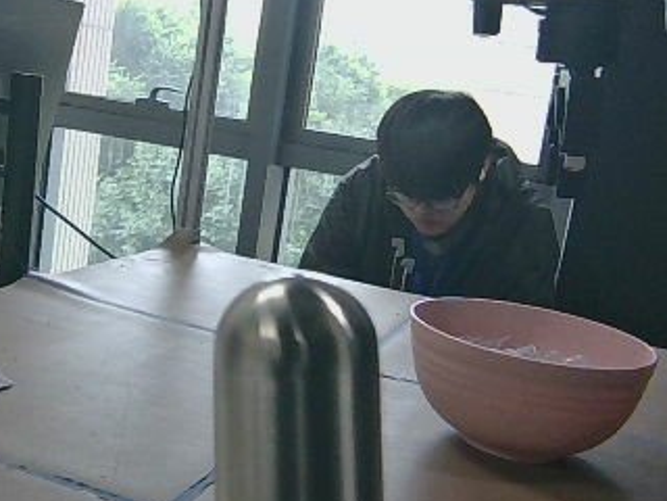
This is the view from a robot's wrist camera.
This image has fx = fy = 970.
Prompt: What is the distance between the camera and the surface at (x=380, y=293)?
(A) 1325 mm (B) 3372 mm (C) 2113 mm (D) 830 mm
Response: (A) 1325 mm

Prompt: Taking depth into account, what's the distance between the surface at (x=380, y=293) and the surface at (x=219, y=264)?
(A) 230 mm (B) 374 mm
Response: (A) 230 mm

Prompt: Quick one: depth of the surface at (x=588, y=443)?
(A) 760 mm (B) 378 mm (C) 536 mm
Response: (A) 760 mm

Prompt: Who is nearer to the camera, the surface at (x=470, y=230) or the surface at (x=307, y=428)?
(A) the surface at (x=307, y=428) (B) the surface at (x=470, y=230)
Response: (A) the surface at (x=307, y=428)

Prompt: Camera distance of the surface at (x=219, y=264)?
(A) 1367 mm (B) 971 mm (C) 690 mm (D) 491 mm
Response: (A) 1367 mm

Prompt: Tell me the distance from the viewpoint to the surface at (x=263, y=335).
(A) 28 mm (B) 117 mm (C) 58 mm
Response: (B) 117 mm

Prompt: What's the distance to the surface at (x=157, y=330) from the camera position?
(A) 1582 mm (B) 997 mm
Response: (B) 997 mm

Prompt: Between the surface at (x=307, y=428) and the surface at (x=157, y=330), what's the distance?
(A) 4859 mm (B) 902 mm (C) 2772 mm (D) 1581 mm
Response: (B) 902 mm

